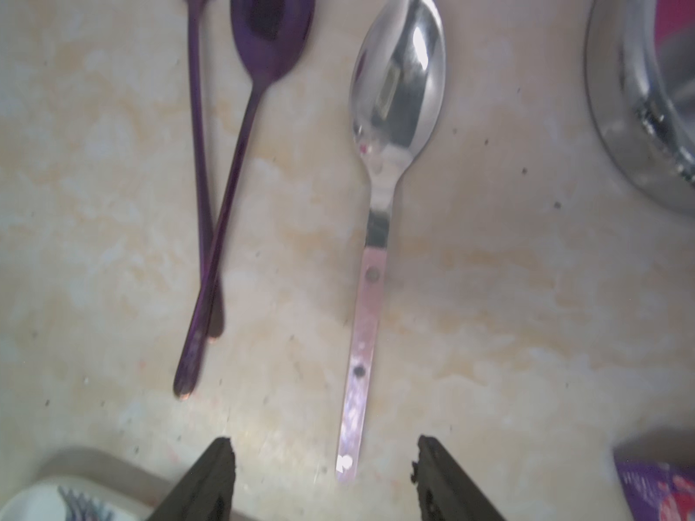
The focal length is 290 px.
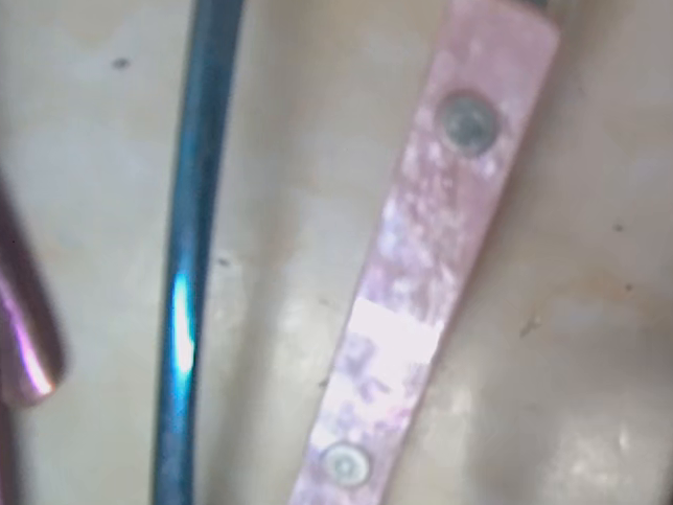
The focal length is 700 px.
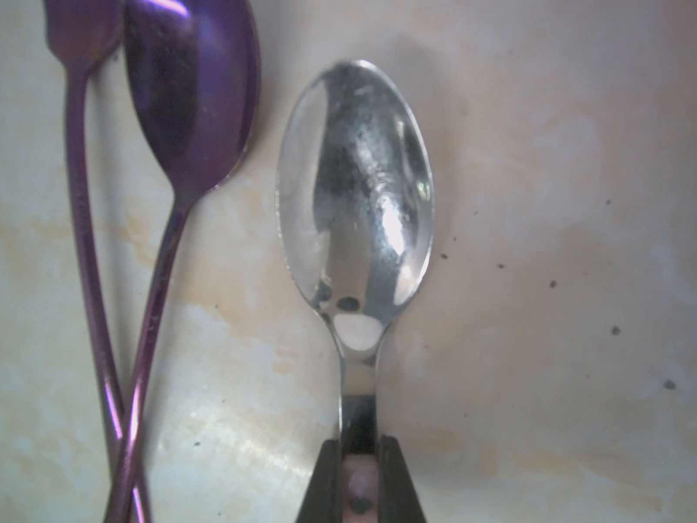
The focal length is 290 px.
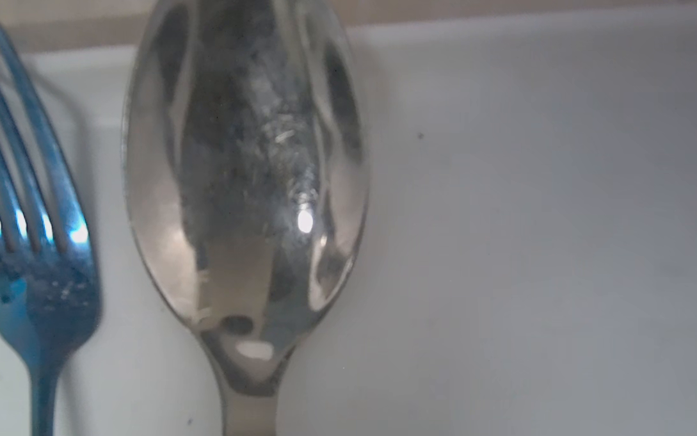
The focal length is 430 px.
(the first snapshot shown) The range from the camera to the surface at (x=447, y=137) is 5.7 inches.
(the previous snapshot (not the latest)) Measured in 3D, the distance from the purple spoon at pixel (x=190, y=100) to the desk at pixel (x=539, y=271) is 4.3 inches.
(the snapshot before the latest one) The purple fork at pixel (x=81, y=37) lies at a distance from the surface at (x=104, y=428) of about 4.4 inches.
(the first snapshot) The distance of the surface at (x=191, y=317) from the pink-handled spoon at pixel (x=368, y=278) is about 3.7 inches.
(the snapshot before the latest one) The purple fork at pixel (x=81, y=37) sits 3.5 inches from the camera.
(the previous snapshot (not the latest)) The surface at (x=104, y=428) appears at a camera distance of 4.0 inches.
